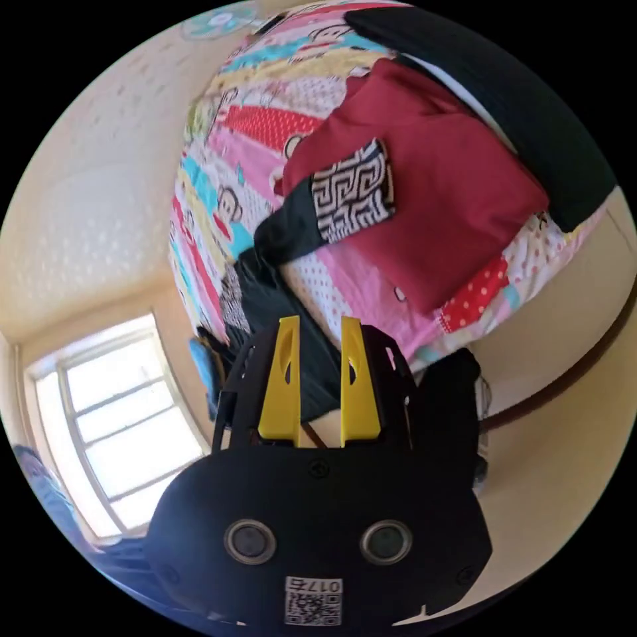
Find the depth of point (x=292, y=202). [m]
Point (x=292, y=202) lies at roughly 0.291 metres from the camera.
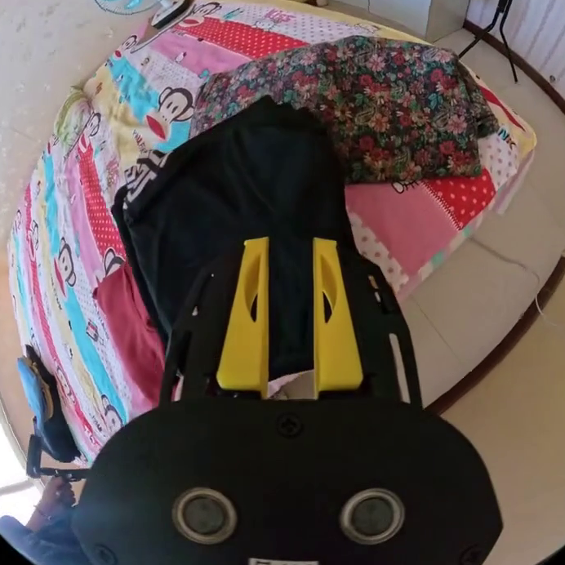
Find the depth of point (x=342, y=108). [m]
Point (x=342, y=108) lies at roughly 0.270 metres from the camera.
